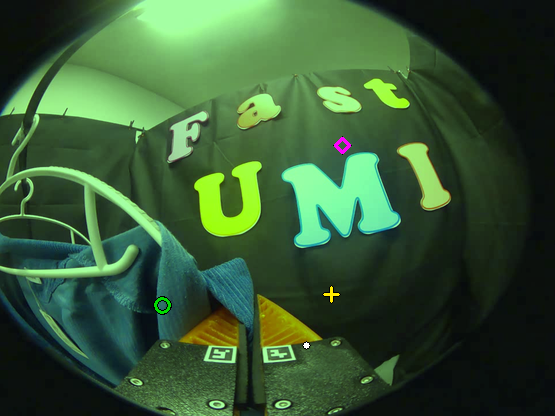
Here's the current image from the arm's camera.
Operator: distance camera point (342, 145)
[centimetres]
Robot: 60.7
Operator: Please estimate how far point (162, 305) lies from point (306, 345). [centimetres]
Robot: 8.1
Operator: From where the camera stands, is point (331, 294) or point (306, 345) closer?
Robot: point (306, 345)
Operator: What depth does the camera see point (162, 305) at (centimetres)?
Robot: 7.7
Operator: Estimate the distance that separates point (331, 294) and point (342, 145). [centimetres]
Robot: 56.8
